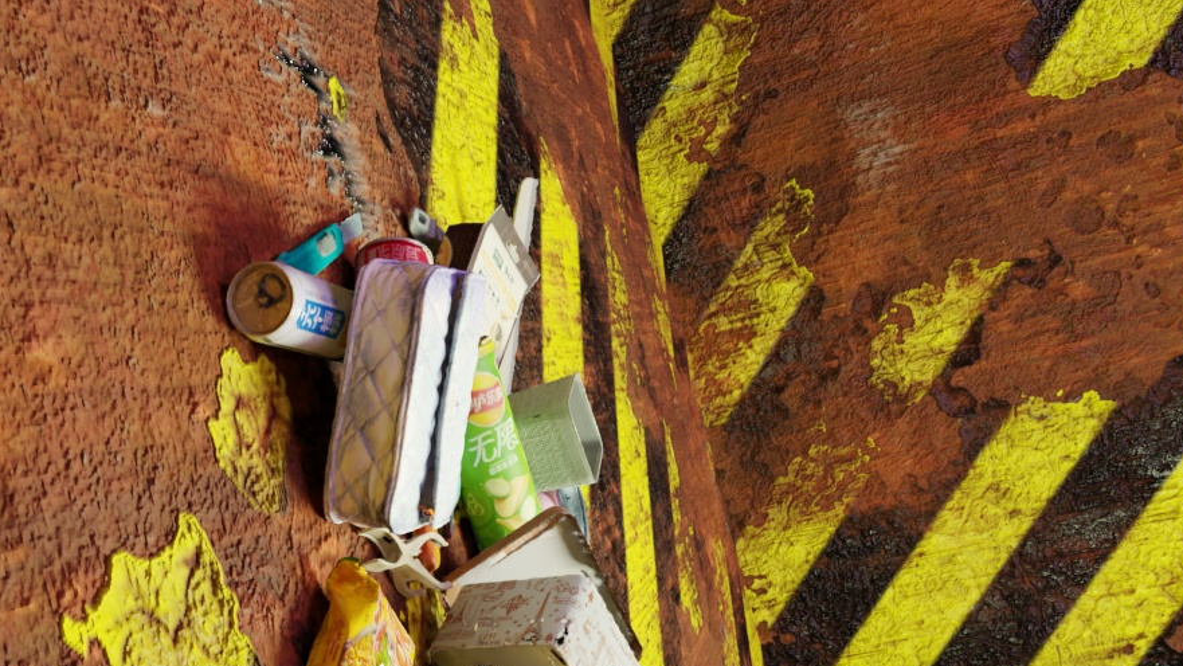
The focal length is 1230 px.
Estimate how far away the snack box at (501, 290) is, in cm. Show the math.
Opposite edges: (446, 230), (502, 365)
Physical size parallel to the image plane ≈ 14.4 cm
Size in pixels = √((502 − 446)² + (365 − 230)²) = 146 px
Depth = focal length × physical size ÷ size in pixels = 1230 × 14.4 ÷ 146 = 121.3 cm
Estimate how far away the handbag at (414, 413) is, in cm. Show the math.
Opposite edges: (426, 262), (384, 528)
Physical size parallel to the image plane ≈ 19.3 cm
Size in pixels = √((426 − 384)² + (528 − 262)²) = 269 px
Depth = focal length × physical size ÷ size in pixels = 1230 × 19.3 ÷ 269 = 88.2 cm
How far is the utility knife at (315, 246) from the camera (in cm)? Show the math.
Opposite edges: (281, 263), (361, 216)
Physical size parallel to the image plane ≈ 7.1 cm
Size in pixels = √((361 − 281)² + (263 − 216)²) = 93 px
Depth = focal length × physical size ÷ size in pixels = 1230 × 7.1 ÷ 93 = 93.9 cm
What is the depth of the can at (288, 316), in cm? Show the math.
Opposite edges: (226, 291), (348, 319)
Physical size parallel to the image plane ≈ 8.6 cm
Size in pixels = √((348 − 226)² + (319 − 291)²) = 125 px
Depth = focal length × physical size ÷ size in pixels = 1230 × 8.6 ÷ 125 = 84.6 cm
